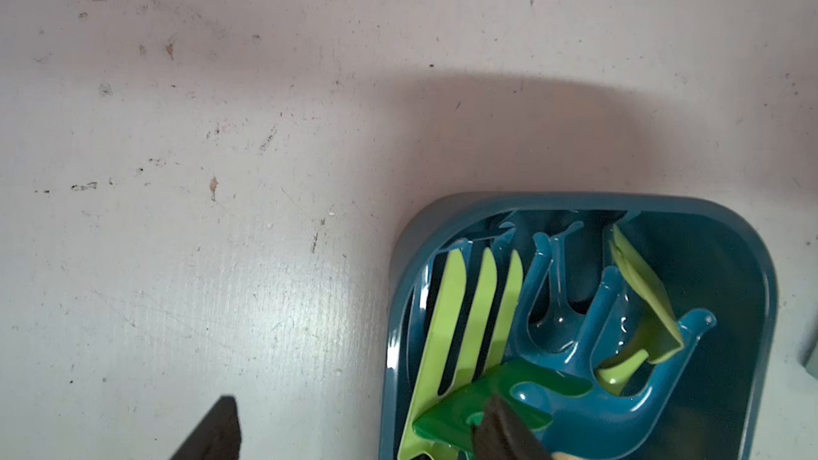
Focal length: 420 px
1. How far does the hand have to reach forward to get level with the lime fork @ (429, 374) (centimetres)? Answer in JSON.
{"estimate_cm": 6.5}
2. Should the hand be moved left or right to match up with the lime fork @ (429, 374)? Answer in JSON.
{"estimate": "right"}
